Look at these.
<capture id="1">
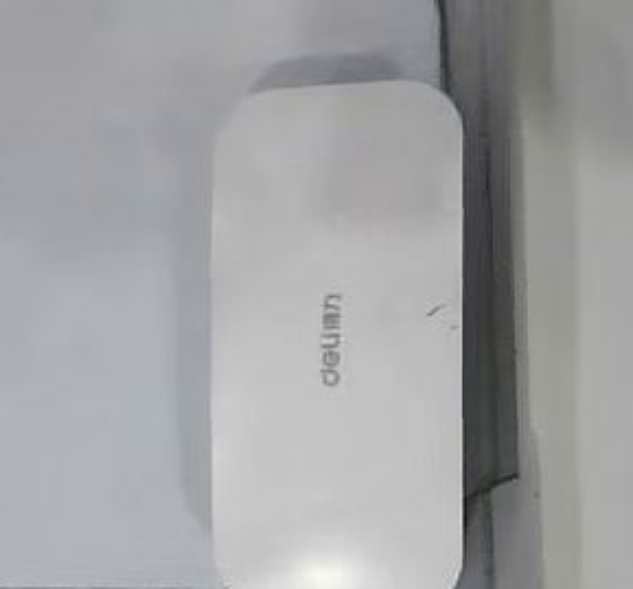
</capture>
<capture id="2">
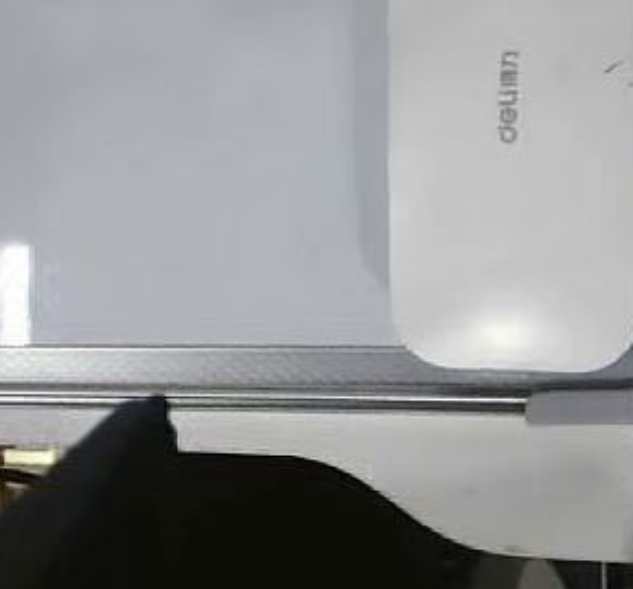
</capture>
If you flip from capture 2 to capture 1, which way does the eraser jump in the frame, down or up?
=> down
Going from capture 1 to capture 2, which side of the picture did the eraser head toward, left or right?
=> right
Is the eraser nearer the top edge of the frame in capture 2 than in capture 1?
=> yes
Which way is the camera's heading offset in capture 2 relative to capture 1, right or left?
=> left
